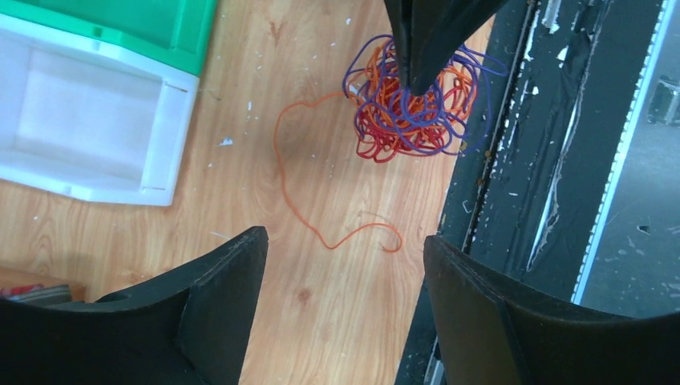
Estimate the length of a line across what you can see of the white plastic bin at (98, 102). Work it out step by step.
True size: about 11.9 cm
Edges: (63, 194), (103, 43)
Size in pixels = sqrt((103 - 63)^2 + (194 - 43)^2) = 156 px
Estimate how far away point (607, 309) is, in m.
0.360
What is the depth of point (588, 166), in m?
0.347
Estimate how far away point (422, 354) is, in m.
0.375
